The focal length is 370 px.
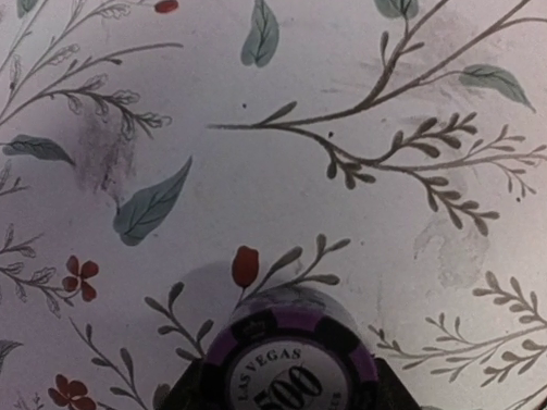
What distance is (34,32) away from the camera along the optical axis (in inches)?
4.31

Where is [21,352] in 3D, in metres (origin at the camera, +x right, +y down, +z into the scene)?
(-0.094, 0.055, 0.109)

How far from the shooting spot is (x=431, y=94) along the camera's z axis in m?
0.096

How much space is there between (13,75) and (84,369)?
0.355 feet

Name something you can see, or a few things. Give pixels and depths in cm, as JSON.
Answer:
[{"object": "purple-and-black poker chip", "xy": [291, 379], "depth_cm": 7.2}]

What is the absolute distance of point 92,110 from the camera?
10.6cm

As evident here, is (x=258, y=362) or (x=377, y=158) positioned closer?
(x=258, y=362)

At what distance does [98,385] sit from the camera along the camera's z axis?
0.105 m

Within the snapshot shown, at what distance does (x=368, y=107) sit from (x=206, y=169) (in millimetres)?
48

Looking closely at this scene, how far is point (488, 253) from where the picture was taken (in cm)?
9.3

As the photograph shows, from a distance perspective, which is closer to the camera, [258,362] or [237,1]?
[258,362]

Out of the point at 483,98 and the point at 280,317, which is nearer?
the point at 280,317

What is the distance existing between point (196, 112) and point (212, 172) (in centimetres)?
1.8

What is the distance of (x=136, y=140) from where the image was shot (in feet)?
0.341

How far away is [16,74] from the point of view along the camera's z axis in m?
0.110

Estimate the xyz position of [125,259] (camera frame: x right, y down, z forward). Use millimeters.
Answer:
(-44, 16, 104)

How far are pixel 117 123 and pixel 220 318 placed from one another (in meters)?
0.065

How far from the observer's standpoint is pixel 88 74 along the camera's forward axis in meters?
0.106
